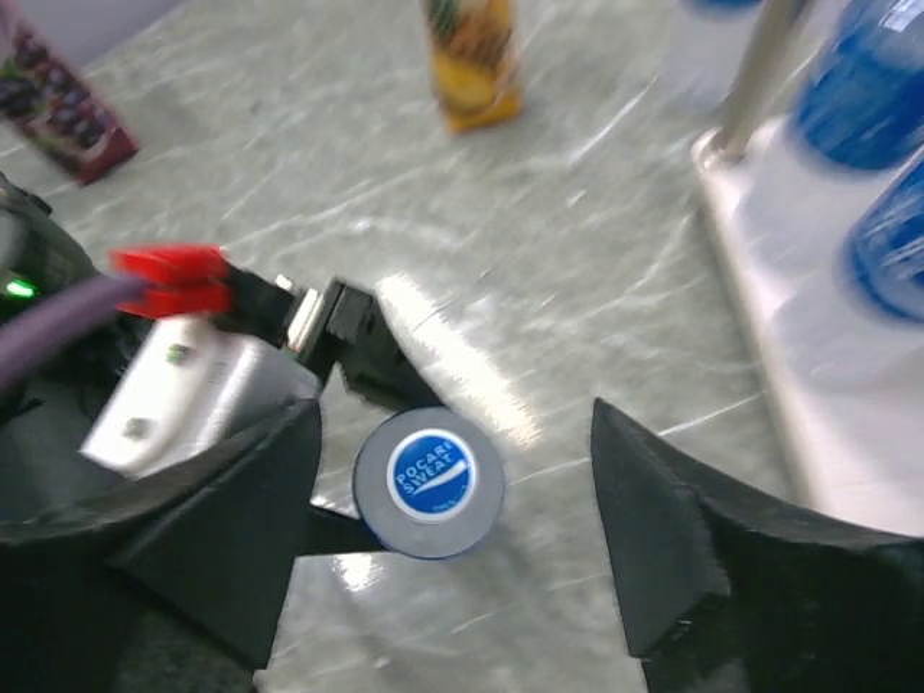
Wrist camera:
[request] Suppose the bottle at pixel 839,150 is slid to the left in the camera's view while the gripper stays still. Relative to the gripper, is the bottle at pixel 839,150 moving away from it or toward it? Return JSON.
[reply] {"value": "toward it"}
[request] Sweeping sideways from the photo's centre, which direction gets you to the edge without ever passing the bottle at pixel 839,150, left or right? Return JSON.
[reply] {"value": "left"}
